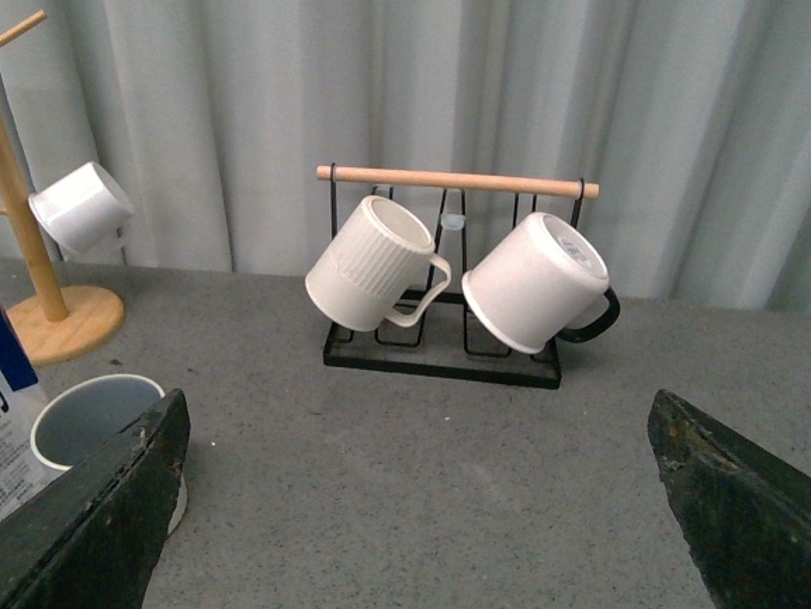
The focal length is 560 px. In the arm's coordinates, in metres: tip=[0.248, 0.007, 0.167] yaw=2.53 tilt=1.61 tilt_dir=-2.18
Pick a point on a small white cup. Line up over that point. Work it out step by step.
Small white cup: pixel (384, 246)
Spot straight below the gripper: below the picture
Offset right in the picture ≈ 0.005 m
Offset up in the picture ≈ 0.336 m
Picture right, in the arm's axes = (cos(yaw), sin(yaw)) = (cos(2.53), sin(2.53)) = (-0.819, 0.574)
Picture up, in the arm's axes = (-sin(yaw), cos(yaw)) = (-0.574, -0.819)
Move = offset right × picture right + offset up × picture up = 0.005 × (-0.819, 0.574) + 0.336 × (-0.574, -0.819) = (-0.197, -0.272) m
Goal = tip + move = (0.248, 0.007) + (-0.197, -0.272) = (0.051, -0.265) m
Length of the move = √((-0.197)² + (-0.272)²) = 0.336 m
Lined up to begin with (within 0.02 m)? 0.336 ≥ 0.02, so no
